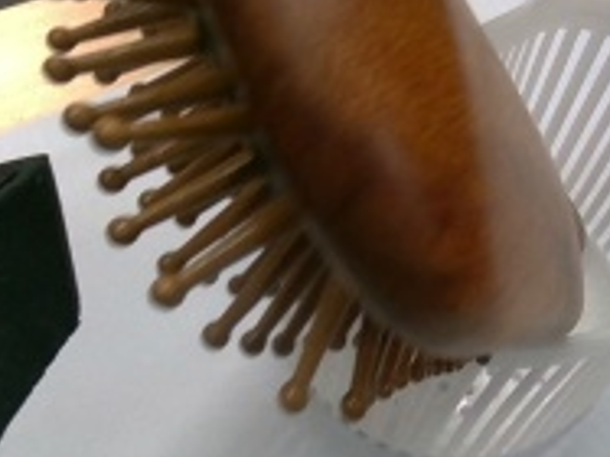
Question: Check: the wooden hairbrush seen at (366, 106) nearer than 4 cm to camera? Write 1 for yes and 0 for no.
Answer: 0

Question: How much farther away does the spot at (184, 236) sit than the spot at (27, 334), in centimeters?
Answer: 18.3 cm

